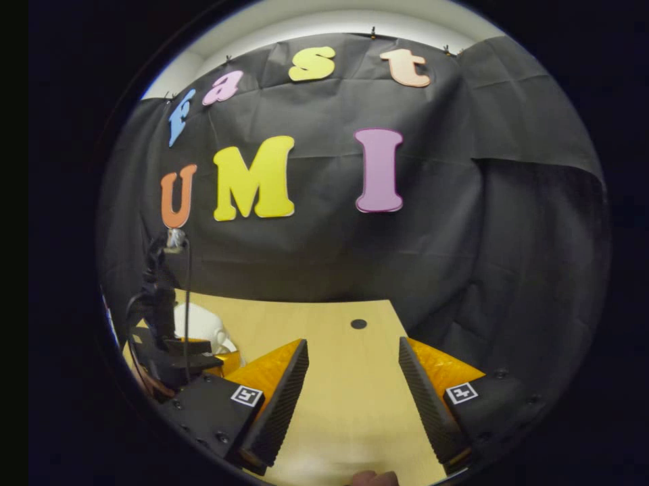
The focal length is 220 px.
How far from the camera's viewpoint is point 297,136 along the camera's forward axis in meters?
0.682

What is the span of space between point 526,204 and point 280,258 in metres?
0.956

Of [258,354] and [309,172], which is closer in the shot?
[258,354]

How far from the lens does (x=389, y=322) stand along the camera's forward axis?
619 mm

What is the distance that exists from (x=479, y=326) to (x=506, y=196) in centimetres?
67.0

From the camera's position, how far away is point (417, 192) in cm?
69.4

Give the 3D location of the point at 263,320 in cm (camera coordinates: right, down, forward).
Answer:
(-21.6, 29.9, 66.7)

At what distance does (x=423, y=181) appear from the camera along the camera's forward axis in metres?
0.688

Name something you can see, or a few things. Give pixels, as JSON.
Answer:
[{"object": "white suitcase", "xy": [197, 327]}]

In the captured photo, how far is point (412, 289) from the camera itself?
0.781 m

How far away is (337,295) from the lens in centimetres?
80.2

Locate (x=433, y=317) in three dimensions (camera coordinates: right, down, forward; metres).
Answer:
(0.495, 0.397, 0.836)

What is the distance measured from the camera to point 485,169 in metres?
0.661

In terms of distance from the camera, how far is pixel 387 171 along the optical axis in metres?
0.661

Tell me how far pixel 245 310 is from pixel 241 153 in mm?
680

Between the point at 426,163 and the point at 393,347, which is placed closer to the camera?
the point at 393,347

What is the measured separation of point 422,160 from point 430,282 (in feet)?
1.801
